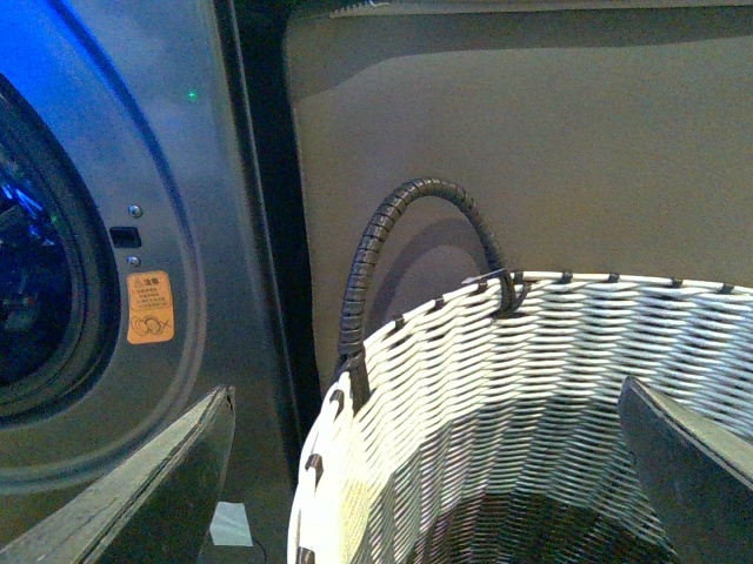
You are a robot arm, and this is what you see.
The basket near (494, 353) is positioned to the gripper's right.
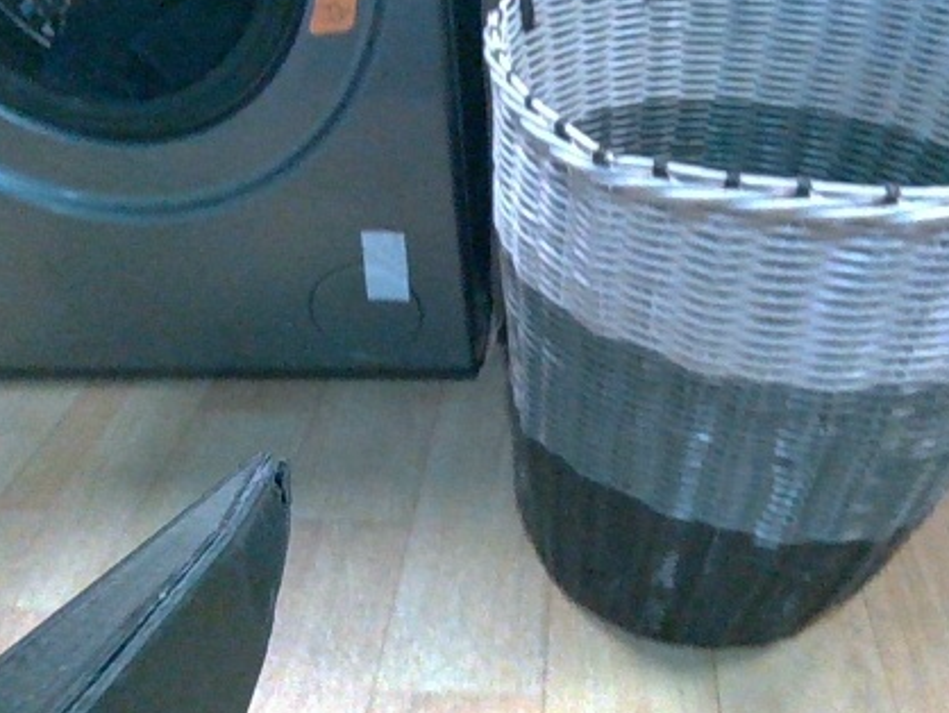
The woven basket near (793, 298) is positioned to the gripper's right.
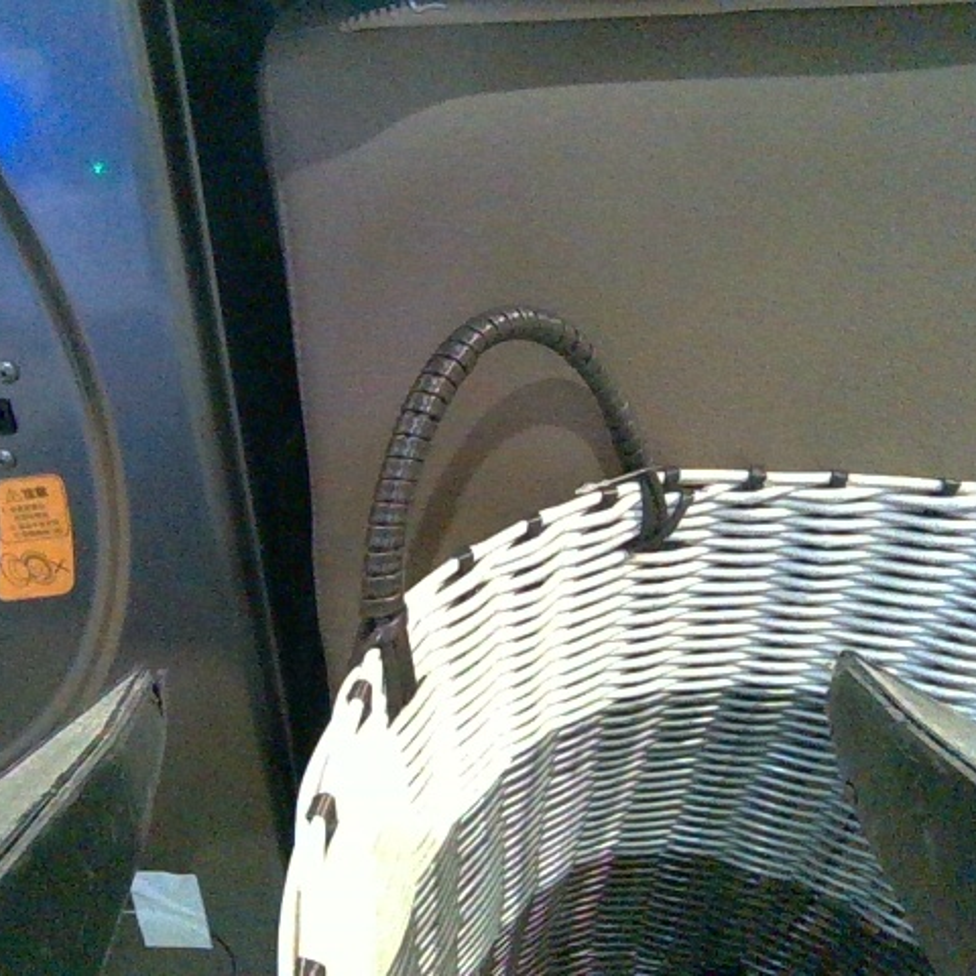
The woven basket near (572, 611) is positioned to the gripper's right.
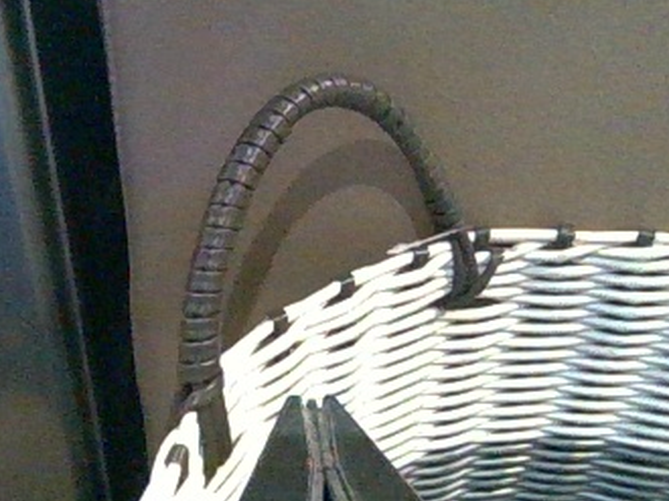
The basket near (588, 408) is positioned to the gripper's right.
